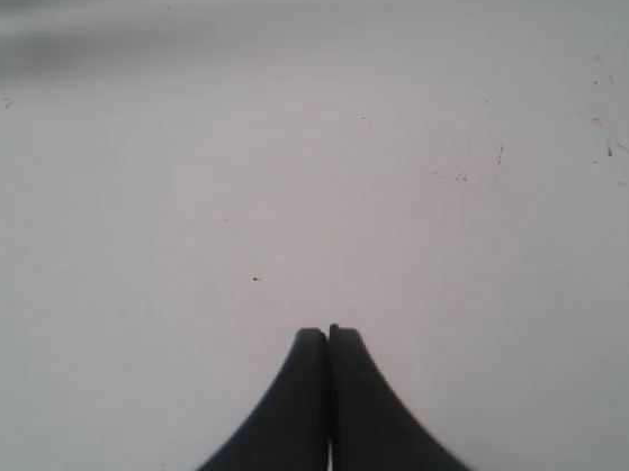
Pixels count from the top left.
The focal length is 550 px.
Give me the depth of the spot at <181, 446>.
roughly 0.252 metres
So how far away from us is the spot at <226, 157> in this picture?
roughly 0.391 metres
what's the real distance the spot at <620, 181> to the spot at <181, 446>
roughly 0.301 metres
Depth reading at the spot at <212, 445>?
roughly 0.248 metres
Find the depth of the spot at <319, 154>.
roughly 0.388 metres
